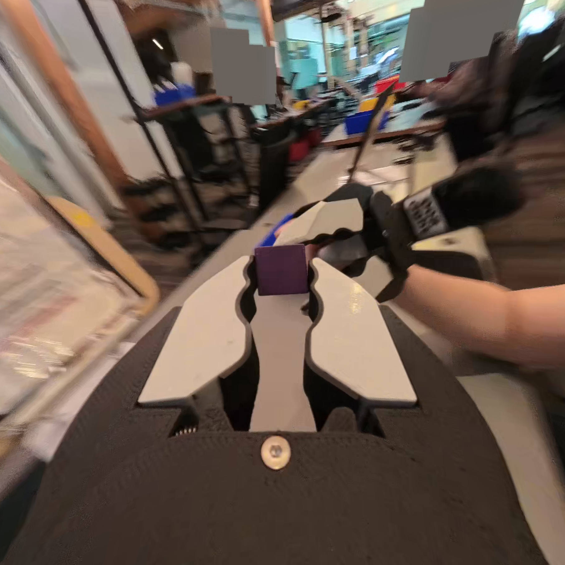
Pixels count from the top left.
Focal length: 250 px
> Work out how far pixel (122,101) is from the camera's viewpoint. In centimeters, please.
approximately 441.5 cm
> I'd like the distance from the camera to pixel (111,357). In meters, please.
approximately 0.560 m
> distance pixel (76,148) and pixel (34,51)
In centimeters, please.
approximately 204.5 cm
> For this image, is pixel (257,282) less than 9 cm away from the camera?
no
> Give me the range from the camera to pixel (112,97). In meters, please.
approximately 4.252 m
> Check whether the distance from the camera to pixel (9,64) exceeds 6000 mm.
no
